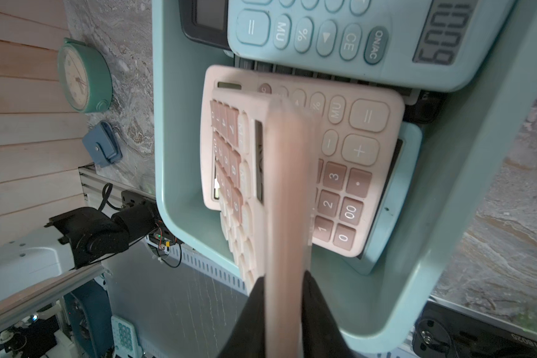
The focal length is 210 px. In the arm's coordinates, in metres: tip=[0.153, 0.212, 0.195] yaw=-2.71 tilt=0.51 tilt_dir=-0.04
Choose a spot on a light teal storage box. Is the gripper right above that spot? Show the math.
Light teal storage box: at (487, 184)
Where the gripper would land: (329, 222)
Offset right in the image ~ 0.074 m
Offset up in the image ~ 0.044 m
Image right, in the arm's axes = (cos(yaw), sin(yaw)) = (cos(-2.71), sin(-2.71)) = (-0.908, -0.418)
Image up, in the arm's axes = (-sin(yaw), cos(yaw)) = (0.418, -0.908)
Move = offset right * image right + offset up * image up = 0.074 * (-0.908, -0.418) + 0.044 * (0.418, -0.908) = (-0.049, -0.071) m
Goal = tip + move = (0.153, 0.212) + (-0.049, -0.071) = (0.104, 0.141) m
Distance to move = sqrt((-0.049)**2 + (-0.071)**2) = 0.086 m
Lined up (within 0.02 m)? 0.086 >= 0.02, so no
